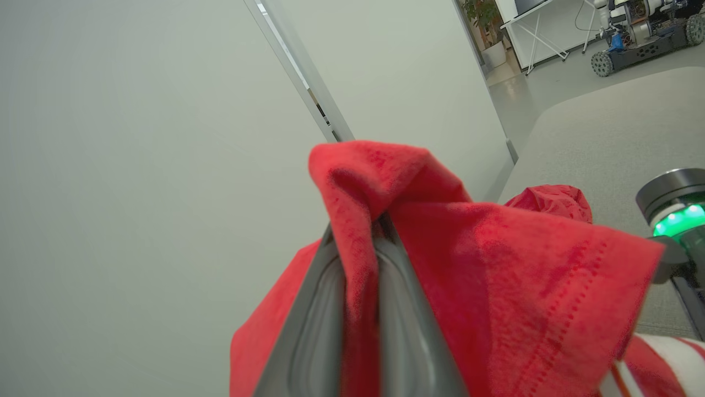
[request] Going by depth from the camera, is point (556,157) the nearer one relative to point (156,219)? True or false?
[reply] False
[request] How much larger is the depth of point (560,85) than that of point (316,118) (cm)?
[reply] 160.0 centimeters
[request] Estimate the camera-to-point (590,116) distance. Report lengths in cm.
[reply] 82.3 centimeters
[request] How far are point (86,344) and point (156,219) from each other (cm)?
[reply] 21.4 centimeters
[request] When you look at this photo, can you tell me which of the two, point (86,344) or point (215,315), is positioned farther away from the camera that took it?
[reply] Point (215,315)
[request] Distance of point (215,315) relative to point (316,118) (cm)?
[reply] 49.7 centimeters
